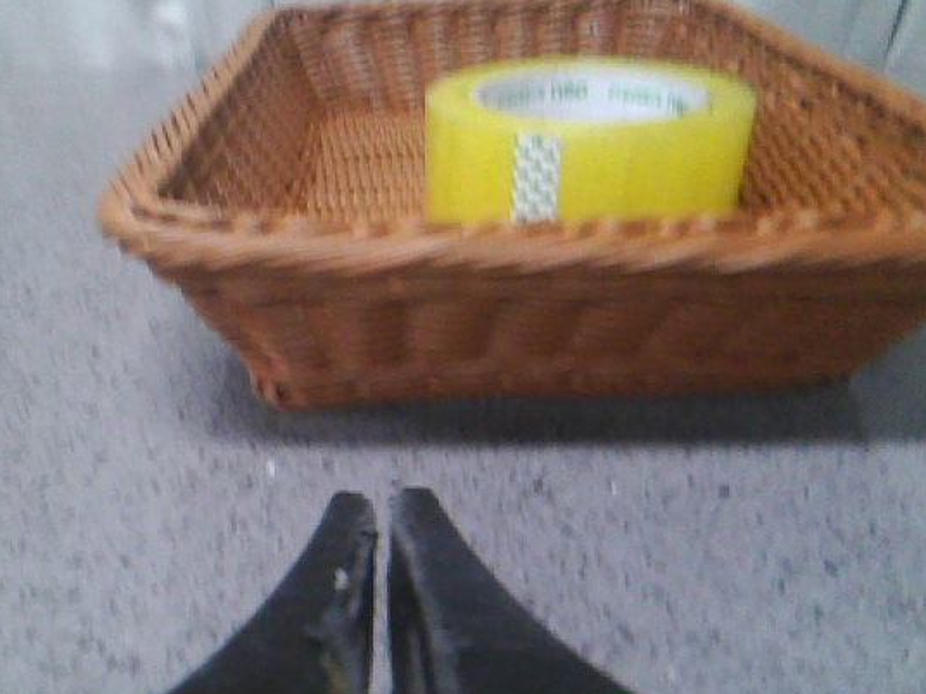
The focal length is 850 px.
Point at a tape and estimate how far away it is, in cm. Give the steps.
Pixel: (545, 138)
Edge pixels: (427, 138), (748, 138)
Span in pixels = 748 - 427 = 321 px
Real span: about 10.2 cm
Distance from the camera = focal length * real span / span in pixels = 850 * 10.2 / 321 = 27.0 cm
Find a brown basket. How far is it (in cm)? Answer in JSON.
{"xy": [268, 199], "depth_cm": 32.2}
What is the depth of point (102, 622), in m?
0.182
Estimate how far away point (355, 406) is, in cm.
24.7
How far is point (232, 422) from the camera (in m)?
0.243
